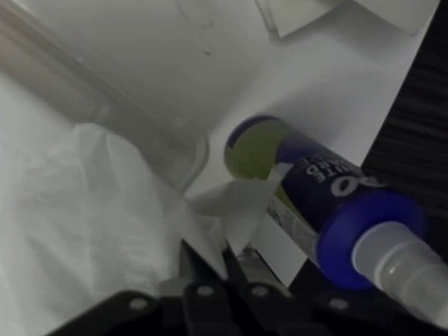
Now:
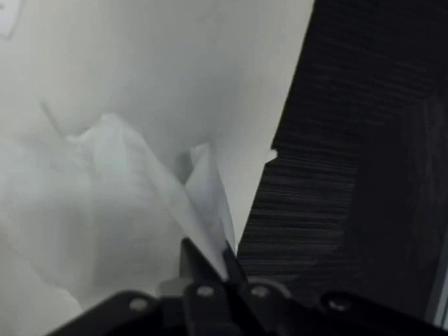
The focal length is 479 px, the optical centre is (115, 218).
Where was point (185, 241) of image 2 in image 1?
on the gripper
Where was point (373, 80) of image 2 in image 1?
out of view
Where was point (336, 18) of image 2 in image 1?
out of view
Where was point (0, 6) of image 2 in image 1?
out of view
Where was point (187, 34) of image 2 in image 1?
out of view
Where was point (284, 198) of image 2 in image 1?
out of view
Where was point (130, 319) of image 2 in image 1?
on the gripper
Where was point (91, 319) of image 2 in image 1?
on the gripper
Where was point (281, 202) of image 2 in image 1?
out of view
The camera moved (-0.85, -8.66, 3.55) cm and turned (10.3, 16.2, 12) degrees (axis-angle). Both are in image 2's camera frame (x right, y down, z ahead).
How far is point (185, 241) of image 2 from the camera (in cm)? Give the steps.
Same point in image 1: it moves with the camera, so can't triangulate
Depth by eye ≈ 16.4 cm
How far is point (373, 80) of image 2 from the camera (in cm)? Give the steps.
Same point in image 1: out of view, so can't triangulate
Depth by eye ≈ 149.0 cm
